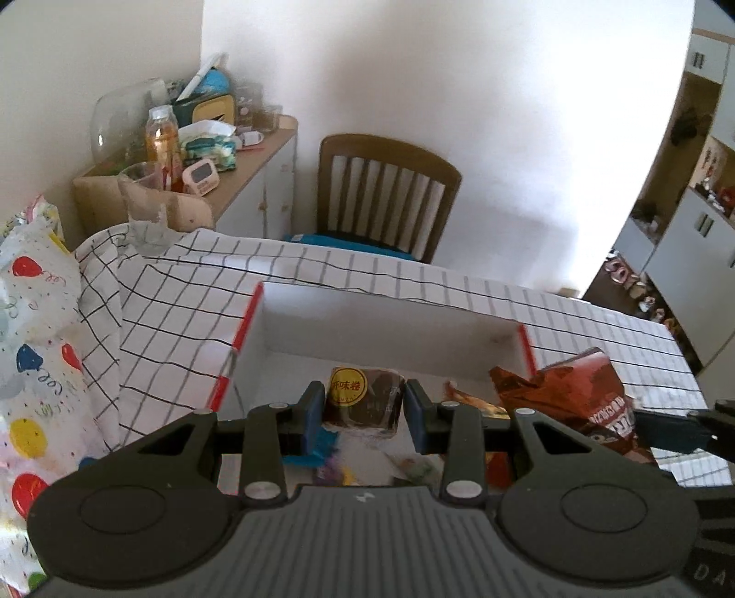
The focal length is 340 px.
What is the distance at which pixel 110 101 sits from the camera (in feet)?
1.361

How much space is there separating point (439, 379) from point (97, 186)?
656mm

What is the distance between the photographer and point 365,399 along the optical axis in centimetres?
13.0

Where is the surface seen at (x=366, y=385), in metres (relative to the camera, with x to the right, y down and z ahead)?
(0.001, 0.031, 0.132)

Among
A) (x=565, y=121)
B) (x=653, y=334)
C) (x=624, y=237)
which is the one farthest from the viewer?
(x=624, y=237)

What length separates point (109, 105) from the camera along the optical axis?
0.416 meters

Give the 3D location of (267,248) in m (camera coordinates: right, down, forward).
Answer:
(-0.152, -0.092, 0.524)

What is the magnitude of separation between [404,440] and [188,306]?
318mm

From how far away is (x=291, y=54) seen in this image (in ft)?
2.620

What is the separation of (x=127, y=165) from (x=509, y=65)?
101.3 cm

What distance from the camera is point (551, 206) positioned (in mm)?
1058

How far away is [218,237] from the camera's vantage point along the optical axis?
0.525 m

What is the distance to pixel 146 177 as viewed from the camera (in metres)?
0.397

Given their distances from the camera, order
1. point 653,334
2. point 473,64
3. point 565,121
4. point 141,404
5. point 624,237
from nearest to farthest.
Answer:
point 141,404
point 653,334
point 473,64
point 565,121
point 624,237

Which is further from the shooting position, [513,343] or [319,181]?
[319,181]

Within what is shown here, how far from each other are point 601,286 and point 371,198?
1.972 m

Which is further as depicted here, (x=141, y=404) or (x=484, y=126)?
(x=484, y=126)

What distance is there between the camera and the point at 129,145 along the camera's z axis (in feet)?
1.591

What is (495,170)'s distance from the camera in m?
1.003

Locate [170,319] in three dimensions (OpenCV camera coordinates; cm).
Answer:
(-25.0, 1.6, 39.6)

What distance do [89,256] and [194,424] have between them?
19.39 inches

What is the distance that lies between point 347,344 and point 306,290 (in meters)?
0.079

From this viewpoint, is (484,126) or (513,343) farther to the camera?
(484,126)
